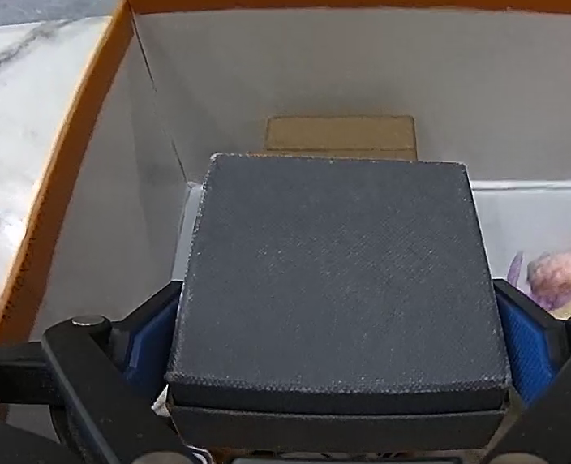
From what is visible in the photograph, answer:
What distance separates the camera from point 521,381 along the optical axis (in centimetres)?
10.7

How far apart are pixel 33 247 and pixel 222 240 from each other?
0.057m

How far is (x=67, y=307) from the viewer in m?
0.167

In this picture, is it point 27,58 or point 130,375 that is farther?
point 27,58

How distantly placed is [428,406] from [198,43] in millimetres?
159

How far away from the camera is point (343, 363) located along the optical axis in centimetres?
10.9

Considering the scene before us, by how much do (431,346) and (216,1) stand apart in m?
0.144

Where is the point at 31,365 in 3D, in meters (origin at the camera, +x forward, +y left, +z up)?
(0.093, 0.042, -0.023)

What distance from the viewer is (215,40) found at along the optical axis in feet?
0.699

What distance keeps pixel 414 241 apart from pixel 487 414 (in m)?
0.040

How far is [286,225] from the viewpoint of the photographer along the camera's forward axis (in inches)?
5.10

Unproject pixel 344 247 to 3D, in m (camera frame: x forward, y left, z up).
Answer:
(0.126, -0.012, -0.003)

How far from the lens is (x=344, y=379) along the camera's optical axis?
10.7 cm

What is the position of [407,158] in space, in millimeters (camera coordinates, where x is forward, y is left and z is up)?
(217, -44, 26)

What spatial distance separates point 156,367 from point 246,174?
0.161ft

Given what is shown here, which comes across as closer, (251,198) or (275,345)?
(275,345)

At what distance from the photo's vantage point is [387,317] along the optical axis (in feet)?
0.377

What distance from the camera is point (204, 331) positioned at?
114 millimetres

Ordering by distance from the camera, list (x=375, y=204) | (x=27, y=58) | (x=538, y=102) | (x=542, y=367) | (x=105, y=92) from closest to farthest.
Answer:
(x=542, y=367) < (x=375, y=204) < (x=105, y=92) < (x=538, y=102) < (x=27, y=58)

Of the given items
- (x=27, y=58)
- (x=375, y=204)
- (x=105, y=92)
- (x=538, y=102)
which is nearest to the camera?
(x=375, y=204)

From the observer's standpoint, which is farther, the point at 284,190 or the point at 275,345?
the point at 284,190

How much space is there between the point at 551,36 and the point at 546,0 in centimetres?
1.7

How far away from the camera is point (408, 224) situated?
0.421 feet
